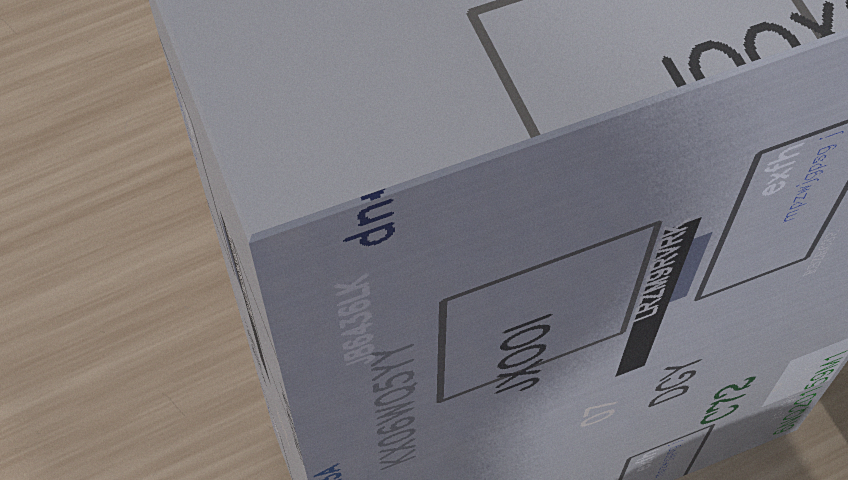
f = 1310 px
Operator: What's nearer the camera in this picture, the point at 453,225 or the point at 57,403?
Robot: the point at 453,225
Operator: Guess how far the point at 615,32 is from the lens. Round it.
Robot: about 20 centimetres
Operator: Depth reading at the point at 499,27? Round it.
Robot: about 20 centimetres
Operator: please estimate depth for the point at 521,312
Round it.
Robot: about 25 centimetres
Operator: Of the point at 830,293 and the point at 98,442, is the latter farther from the camera?
Robot: yes
